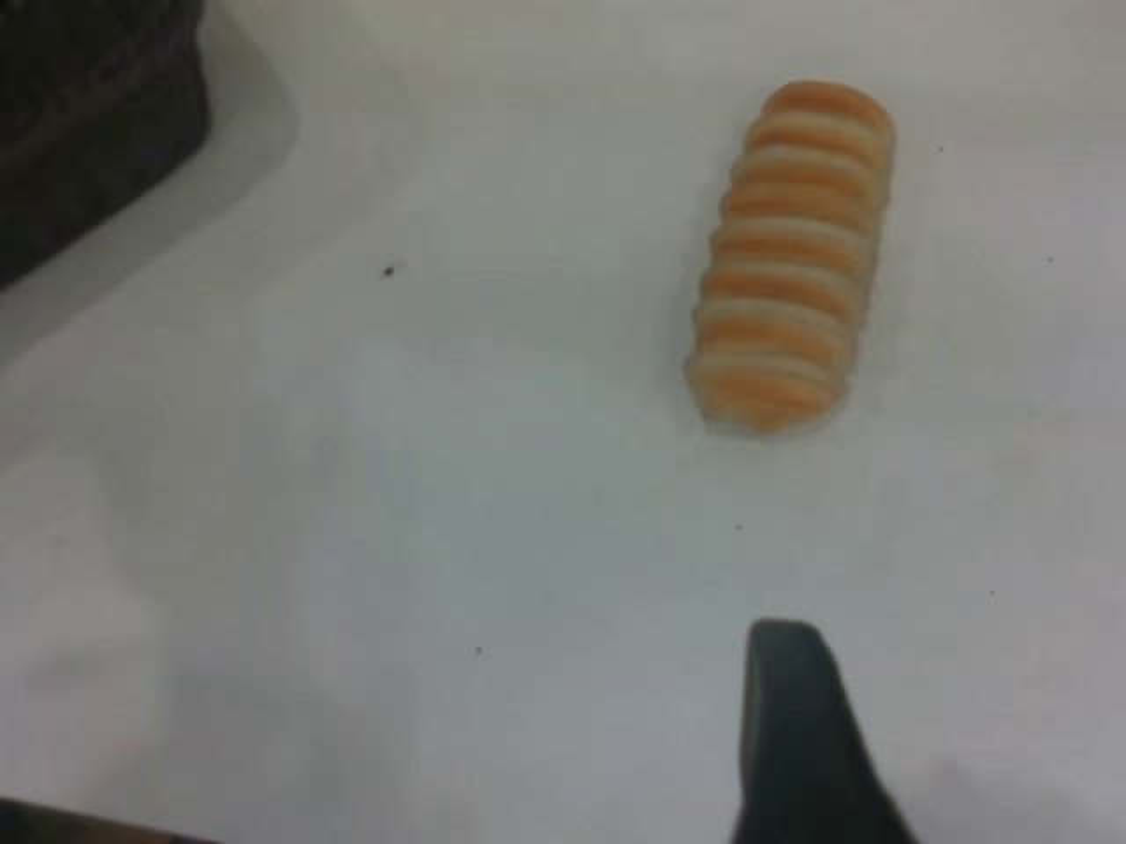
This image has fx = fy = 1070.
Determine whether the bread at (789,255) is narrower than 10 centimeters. Yes.
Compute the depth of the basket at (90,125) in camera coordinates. 44 centimeters.
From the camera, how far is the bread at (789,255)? 41 centimeters.
